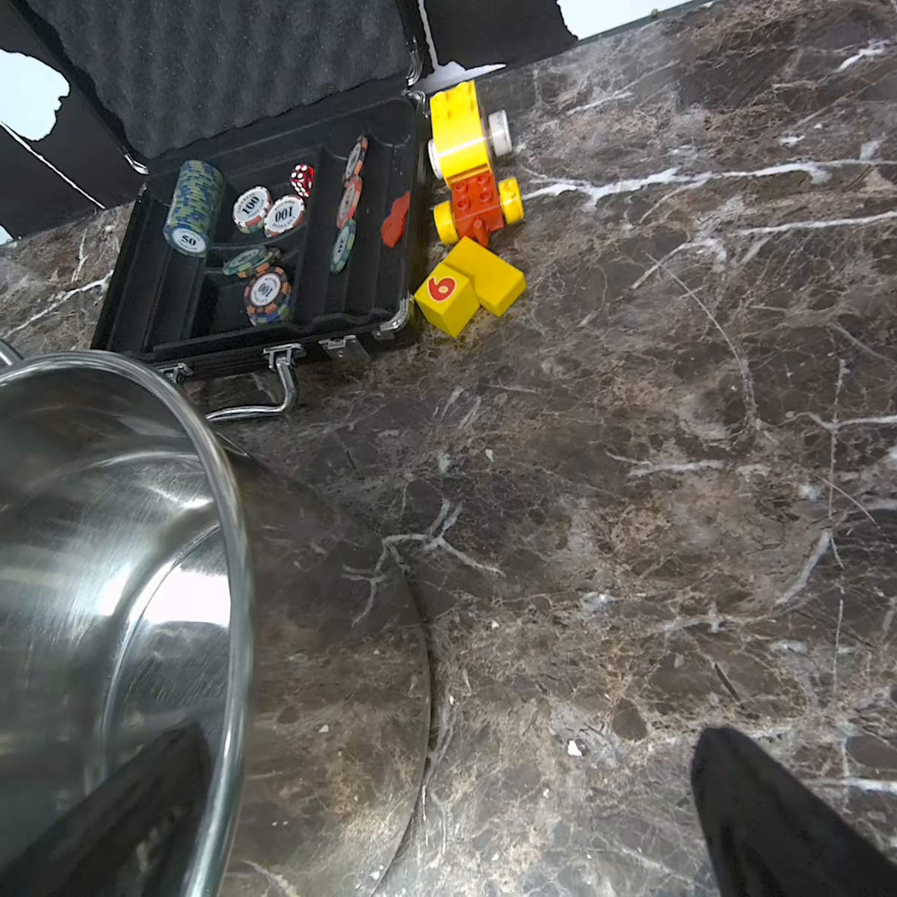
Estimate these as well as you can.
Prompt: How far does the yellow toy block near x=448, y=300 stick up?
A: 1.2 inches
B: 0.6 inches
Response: A

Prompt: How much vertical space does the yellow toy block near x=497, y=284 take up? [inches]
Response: 0.7 inches

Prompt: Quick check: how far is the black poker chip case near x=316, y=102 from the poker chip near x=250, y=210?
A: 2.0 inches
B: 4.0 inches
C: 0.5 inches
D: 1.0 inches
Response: B

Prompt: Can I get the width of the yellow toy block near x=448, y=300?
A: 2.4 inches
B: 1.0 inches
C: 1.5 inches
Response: C

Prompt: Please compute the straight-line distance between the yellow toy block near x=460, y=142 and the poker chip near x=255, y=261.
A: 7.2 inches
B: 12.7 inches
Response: A

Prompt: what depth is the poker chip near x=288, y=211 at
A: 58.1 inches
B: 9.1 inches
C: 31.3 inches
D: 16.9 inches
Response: D

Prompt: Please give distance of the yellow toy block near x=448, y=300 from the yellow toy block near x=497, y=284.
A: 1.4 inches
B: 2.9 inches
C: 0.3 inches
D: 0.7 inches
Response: A

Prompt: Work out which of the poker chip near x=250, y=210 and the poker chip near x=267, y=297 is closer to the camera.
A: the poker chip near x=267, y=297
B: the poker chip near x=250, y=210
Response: A

